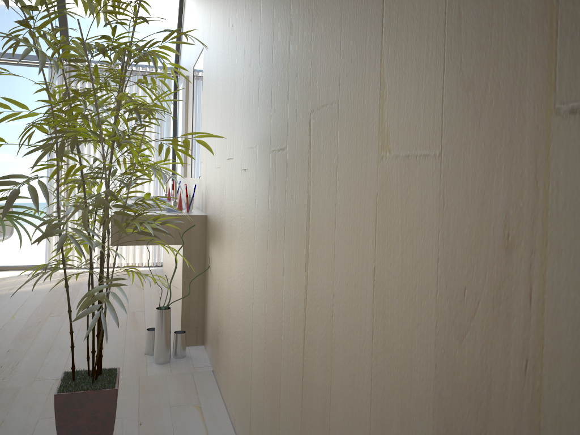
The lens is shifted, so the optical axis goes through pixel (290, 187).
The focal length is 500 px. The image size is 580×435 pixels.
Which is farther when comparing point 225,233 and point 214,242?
point 214,242

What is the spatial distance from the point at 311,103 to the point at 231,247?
3.62 ft

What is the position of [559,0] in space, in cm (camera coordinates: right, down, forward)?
(26, -18, 49)

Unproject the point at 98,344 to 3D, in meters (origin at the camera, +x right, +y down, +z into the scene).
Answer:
(-0.69, 0.57, 1.81)

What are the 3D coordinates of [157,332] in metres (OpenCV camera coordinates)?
(-0.70, 0.77, 2.66)

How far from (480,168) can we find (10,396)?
2400mm

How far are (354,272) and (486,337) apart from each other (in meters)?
0.37

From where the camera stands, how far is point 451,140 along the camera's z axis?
0.65 meters

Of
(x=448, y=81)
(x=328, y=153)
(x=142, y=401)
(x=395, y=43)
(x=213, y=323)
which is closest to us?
(x=448, y=81)

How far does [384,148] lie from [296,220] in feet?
1.63

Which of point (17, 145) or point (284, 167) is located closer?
point (284, 167)

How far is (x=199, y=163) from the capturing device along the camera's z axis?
3428 mm

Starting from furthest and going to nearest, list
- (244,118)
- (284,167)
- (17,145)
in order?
(17,145) → (244,118) → (284,167)

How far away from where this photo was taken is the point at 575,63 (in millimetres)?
466

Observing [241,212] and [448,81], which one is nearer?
[448,81]

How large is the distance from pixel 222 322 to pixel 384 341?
1649 mm

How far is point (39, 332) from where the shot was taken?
10.2 ft

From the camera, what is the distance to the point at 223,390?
2279 mm

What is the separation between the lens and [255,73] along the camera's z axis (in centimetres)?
177

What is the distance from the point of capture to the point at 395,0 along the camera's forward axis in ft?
2.63

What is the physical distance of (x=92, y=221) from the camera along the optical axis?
6.47ft

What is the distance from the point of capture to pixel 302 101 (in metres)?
1.25

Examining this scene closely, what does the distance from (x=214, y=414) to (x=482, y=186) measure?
189 cm
